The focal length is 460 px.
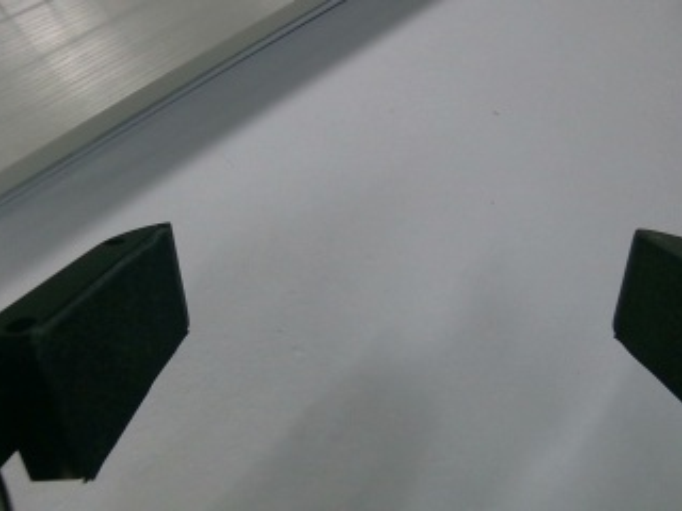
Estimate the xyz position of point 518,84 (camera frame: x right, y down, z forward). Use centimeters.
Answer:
(8.8, -8.4, 22.1)

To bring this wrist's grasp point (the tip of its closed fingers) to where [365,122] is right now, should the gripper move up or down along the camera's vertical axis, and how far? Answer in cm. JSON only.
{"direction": "up", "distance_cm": 6.4}

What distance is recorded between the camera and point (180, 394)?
0.15m

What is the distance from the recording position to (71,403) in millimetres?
66

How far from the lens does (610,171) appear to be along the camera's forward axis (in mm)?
187

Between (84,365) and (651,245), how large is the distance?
9.6 centimetres

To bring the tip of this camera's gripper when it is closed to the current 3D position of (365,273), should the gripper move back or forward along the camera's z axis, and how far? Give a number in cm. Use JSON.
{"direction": "forward", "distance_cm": 6.0}

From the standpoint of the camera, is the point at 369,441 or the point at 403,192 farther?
the point at 403,192

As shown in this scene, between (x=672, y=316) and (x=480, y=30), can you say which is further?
(x=480, y=30)

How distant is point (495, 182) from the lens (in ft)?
0.62

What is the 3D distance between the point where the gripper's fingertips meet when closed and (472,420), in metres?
0.06

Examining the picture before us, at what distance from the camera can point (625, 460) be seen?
127 mm

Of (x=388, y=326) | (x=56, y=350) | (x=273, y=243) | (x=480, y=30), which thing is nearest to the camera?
(x=56, y=350)

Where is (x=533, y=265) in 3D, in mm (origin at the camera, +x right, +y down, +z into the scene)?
(71, 4, 166)

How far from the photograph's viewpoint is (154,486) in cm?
13.8

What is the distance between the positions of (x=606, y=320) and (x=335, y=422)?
97 millimetres

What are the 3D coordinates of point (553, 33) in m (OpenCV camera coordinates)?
(0.114, -0.120, 0.241)

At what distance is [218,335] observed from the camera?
163mm

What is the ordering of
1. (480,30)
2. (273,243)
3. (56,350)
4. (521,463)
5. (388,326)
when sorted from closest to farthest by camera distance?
(56,350) < (521,463) < (388,326) < (273,243) < (480,30)

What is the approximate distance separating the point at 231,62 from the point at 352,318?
160 mm

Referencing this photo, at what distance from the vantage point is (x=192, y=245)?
18.6 centimetres

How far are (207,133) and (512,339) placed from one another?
16.3 cm

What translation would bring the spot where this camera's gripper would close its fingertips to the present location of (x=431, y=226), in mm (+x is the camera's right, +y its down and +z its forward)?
(19, -13, 69)

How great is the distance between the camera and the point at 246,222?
0.19m

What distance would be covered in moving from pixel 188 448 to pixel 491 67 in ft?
0.71

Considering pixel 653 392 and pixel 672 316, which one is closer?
pixel 672 316

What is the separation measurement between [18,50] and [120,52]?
57 mm
